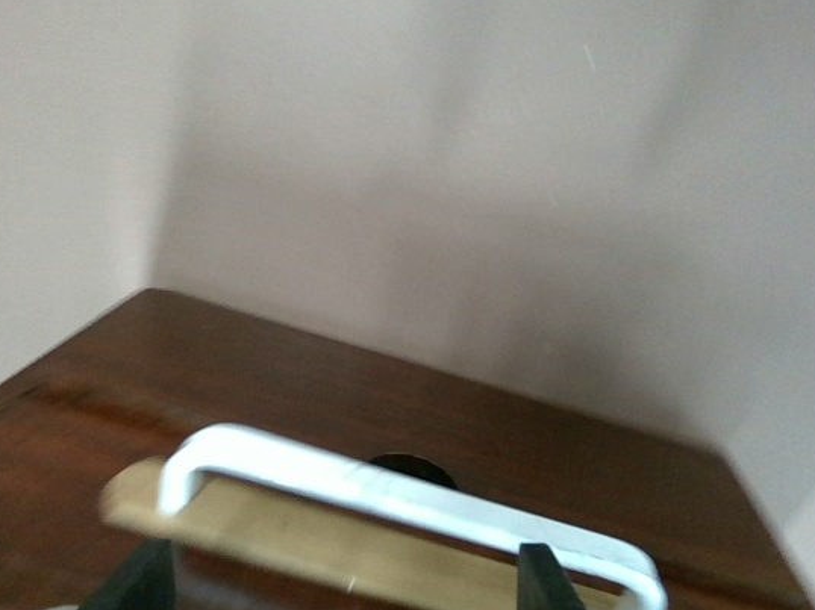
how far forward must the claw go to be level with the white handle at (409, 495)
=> 2.2 centimetres
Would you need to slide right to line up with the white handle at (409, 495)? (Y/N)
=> Y
